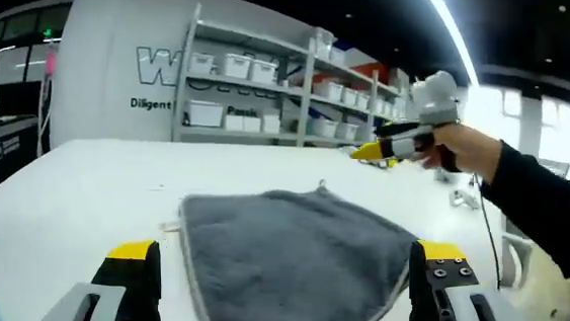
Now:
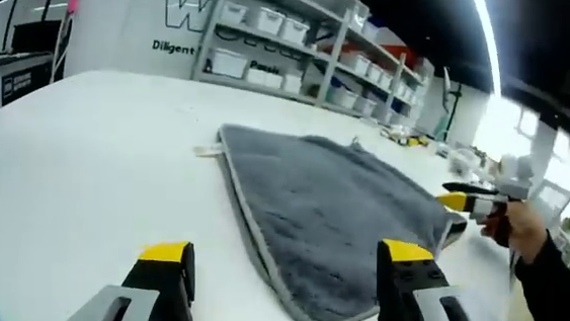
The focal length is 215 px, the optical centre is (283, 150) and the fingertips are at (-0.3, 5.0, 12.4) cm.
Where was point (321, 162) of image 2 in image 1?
[275, 220]
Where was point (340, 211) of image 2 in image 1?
[280, 273]
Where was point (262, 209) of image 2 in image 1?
[206, 280]
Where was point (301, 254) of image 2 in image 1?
[232, 319]
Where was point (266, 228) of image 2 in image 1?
[208, 297]
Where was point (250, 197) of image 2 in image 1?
[198, 270]
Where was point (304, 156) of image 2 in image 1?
[258, 216]
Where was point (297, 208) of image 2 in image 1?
[239, 275]
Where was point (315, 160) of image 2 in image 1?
[269, 219]
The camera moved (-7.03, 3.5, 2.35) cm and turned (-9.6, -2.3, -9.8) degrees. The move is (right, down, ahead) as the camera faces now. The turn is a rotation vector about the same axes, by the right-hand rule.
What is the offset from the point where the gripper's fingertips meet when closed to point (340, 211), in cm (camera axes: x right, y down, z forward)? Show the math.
Same point in image 1: (280, 273)
Lens distortion: too large to triangulate
Depth by eye ≈ 20.0 cm
Right of the camera ≈ 5.6 cm
Down from the camera ≈ 5.9 cm
Offset = (right, down, depth) - fingertips = (5.6, 5.9, 20.0) - (-0.3, 5.0, 12.4) = (5.9, 0.9, 7.6) cm
Between the fingers? no
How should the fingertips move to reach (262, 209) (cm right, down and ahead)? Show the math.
Same point in image 1: (206, 280)
Lens distortion: too large to triangulate
Depth by eye ≈ 18.0 cm
Right of the camera = (x - centre x) · depth / focal length = (262 - 283) · 18.0 / 215 = -1.8 cm
Down from the camera = (y - centre y) · depth / focal length = (209 - 150) · 18.0 / 215 = 4.9 cm
Offset = (right, down, depth) - fingertips = (-1.8, 4.9, 18.0) - (-0.3, 5.0, 12.4) = (-1.5, -0.1, 5.6) cm
Between the fingers? no
